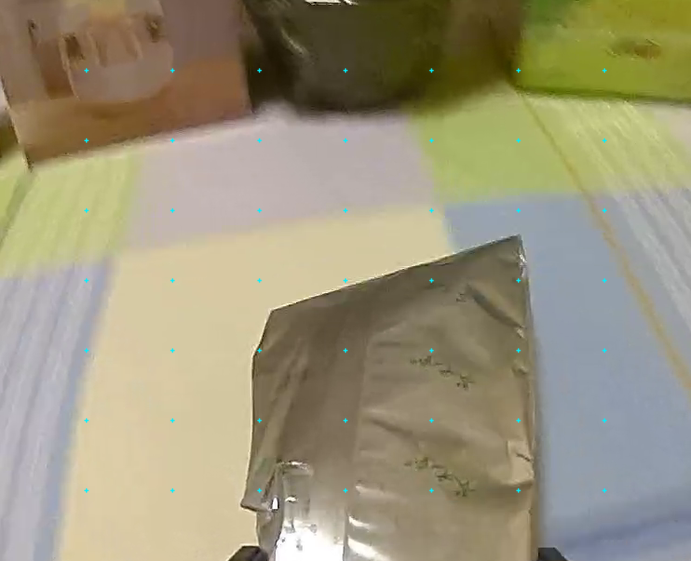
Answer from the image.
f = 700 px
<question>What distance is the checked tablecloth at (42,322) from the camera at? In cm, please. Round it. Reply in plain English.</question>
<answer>The checked tablecloth at (42,322) appears at a camera distance of 26 cm.</answer>
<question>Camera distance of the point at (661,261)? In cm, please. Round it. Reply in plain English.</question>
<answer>The distance between the lens and the point at (661,261) is 27 cm.</answer>
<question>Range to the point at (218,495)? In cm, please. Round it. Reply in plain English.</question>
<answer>The camera sees the point at (218,495) at a depth of 20 cm.</answer>
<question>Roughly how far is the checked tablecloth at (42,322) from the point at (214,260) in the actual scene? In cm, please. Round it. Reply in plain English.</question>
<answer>The 3D distance between the checked tablecloth at (42,322) and the point at (214,260) comes to 8 cm.</answer>
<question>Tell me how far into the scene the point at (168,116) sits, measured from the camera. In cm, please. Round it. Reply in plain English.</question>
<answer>The point at (168,116) has a depth from the camera of 36 cm.</answer>
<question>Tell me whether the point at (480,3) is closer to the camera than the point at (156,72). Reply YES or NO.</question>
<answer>NO</answer>
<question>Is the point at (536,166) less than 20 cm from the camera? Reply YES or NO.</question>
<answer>NO</answer>
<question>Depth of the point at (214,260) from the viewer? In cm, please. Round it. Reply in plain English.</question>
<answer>In camera coordinates, the point at (214,260) has a depth of 29 cm.</answer>
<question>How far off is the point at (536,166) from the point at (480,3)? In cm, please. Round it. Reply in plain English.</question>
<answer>The straight-line distance between the point at (480,3) and the point at (536,166) is 16 cm.</answer>
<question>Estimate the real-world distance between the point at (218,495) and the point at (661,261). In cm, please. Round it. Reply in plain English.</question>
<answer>The direct distance between the point at (218,495) and the point at (661,261) works out to 20 cm.</answer>
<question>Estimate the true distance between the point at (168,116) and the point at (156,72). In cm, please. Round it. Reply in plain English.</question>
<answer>Straight-line distance, the point at (168,116) to the point at (156,72): 3 cm.</answer>
